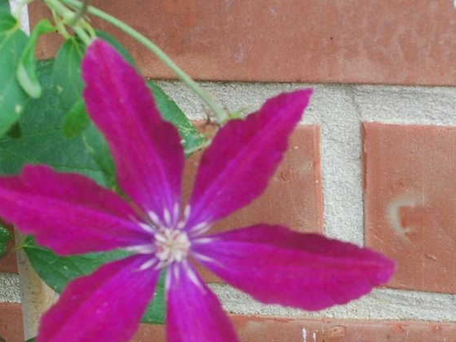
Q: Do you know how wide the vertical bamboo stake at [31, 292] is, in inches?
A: 0.5 inches
